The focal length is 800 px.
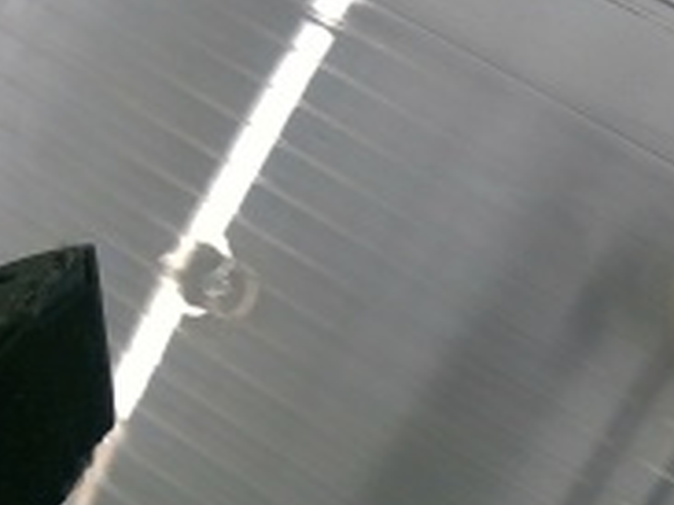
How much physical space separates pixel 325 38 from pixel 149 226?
0.208 ft

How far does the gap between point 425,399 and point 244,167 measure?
0.231 ft

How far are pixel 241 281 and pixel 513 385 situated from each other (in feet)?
0.23

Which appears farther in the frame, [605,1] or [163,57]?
[163,57]

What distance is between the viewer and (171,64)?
7.88 inches

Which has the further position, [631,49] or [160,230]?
[160,230]

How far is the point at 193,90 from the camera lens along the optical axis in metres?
0.20

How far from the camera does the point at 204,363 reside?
20.0 cm

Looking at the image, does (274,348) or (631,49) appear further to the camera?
(274,348)

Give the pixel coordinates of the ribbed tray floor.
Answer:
(255, 237)

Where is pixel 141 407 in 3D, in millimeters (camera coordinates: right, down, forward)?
(-47, 38, 204)

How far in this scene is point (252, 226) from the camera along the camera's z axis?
196 mm

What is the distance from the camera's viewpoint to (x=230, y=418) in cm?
19.9

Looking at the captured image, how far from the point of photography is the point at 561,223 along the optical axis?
0.586 ft

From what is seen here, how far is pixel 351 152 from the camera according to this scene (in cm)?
19.0

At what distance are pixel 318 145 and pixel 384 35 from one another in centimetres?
3.1

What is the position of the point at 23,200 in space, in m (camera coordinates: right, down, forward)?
(-0.079, -0.013, 0.211)

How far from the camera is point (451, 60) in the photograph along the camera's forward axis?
0.18 meters
